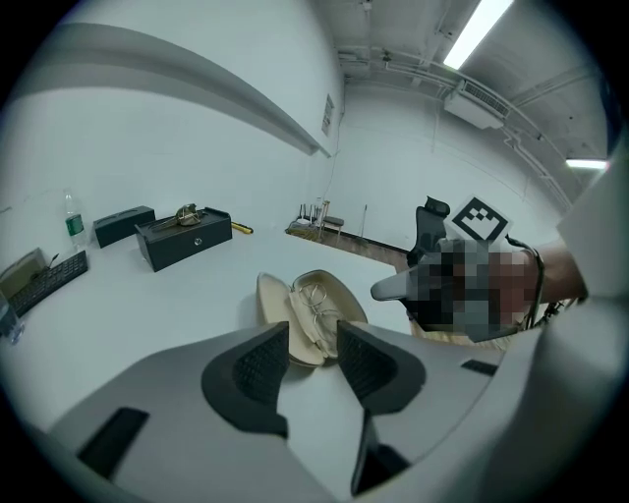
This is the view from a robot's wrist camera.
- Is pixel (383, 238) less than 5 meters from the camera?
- Yes.
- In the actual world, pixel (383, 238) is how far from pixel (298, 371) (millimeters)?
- About 2968 millimeters.
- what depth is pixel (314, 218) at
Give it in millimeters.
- About 2207 millimeters.
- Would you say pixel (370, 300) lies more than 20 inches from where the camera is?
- No.
